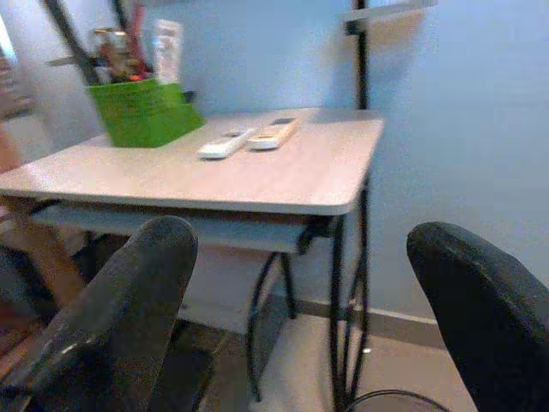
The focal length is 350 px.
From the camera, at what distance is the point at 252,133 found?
0.627m

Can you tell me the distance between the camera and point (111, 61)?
2.134 ft

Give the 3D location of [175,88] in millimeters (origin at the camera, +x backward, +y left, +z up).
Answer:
(-701, 204, 235)

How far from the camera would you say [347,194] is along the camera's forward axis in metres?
0.393

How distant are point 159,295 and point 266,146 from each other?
502mm

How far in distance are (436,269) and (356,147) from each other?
1.490 ft

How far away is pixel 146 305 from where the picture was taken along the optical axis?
0.070m

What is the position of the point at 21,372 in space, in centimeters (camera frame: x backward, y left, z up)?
(-5.4, 4.0, -2.6)

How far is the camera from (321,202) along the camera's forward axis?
38.2cm

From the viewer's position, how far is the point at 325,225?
0.465 m

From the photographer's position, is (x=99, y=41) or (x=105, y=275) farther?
(x=99, y=41)

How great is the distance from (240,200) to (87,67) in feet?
1.604

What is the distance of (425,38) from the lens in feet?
2.064

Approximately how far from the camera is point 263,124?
28.25 inches

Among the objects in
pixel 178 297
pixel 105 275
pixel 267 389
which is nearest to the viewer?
pixel 105 275

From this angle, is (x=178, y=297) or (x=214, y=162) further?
(x=214, y=162)

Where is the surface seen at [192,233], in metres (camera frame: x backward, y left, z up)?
(-0.103, 0.025, -0.008)

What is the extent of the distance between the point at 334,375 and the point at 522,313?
0.675 metres

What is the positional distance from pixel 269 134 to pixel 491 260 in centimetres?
53.0

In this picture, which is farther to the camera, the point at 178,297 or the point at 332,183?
the point at 332,183

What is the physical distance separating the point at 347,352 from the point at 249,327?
0.221 m

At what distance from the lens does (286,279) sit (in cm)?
101.4

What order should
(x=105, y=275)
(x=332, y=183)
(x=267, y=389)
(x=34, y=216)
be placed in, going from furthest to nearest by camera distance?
(x=267, y=389), (x=34, y=216), (x=332, y=183), (x=105, y=275)
